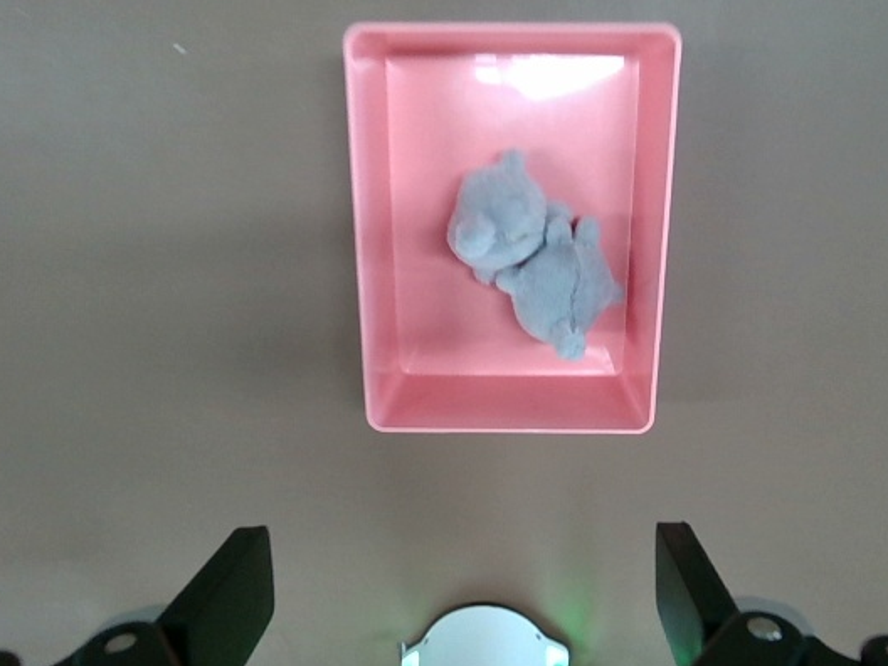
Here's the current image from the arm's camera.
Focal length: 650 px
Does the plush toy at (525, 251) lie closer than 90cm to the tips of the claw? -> yep
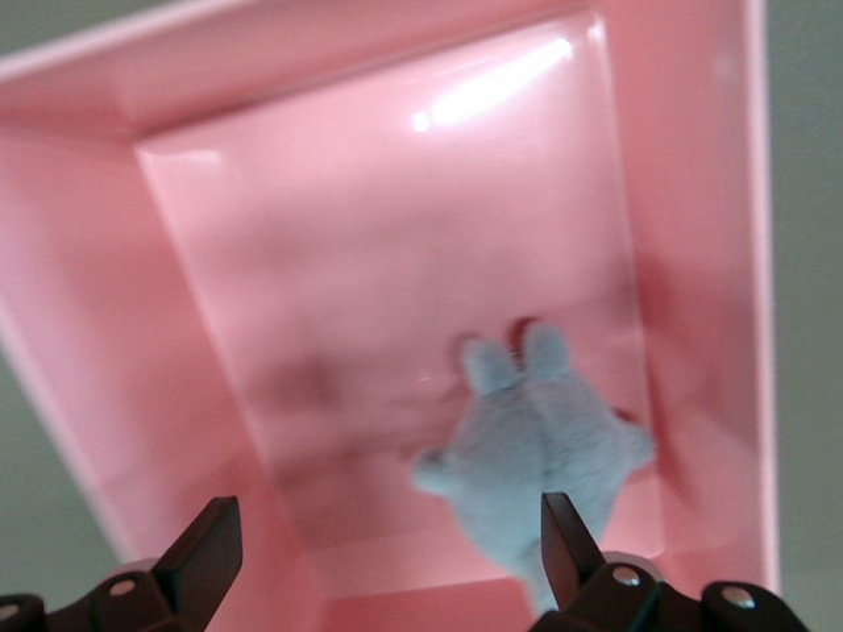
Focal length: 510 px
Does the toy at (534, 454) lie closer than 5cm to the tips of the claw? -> nope
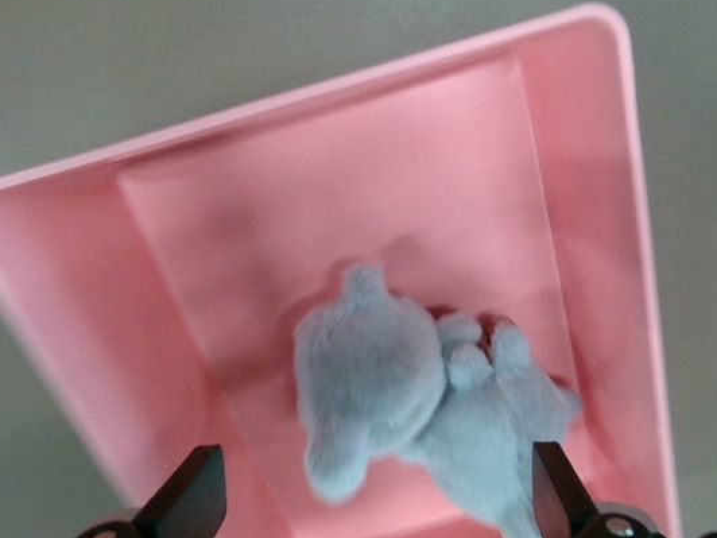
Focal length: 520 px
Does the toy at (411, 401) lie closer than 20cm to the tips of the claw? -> yep
